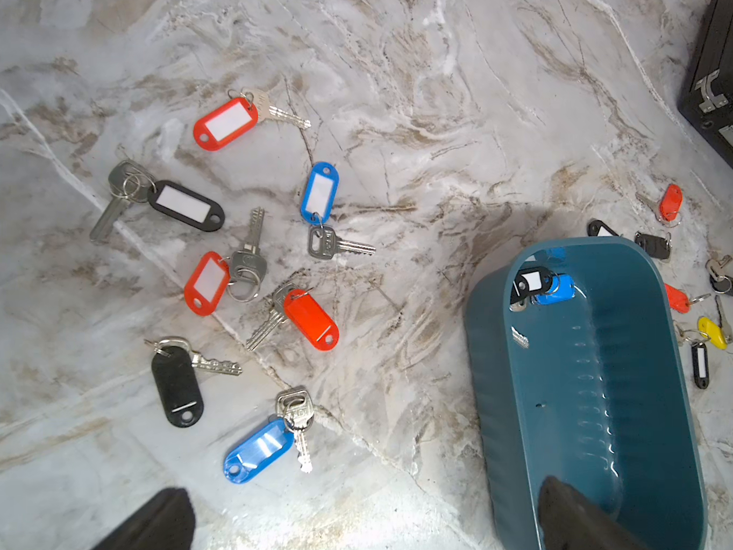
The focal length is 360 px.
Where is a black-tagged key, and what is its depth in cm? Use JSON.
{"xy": [173, 364], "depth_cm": 22.6}
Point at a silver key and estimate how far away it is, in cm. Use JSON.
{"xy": [327, 243], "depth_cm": 27.1}
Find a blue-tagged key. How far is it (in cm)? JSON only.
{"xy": [270, 443], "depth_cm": 24.1}
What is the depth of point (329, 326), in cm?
26.3
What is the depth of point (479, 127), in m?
0.34
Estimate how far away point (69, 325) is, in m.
0.21
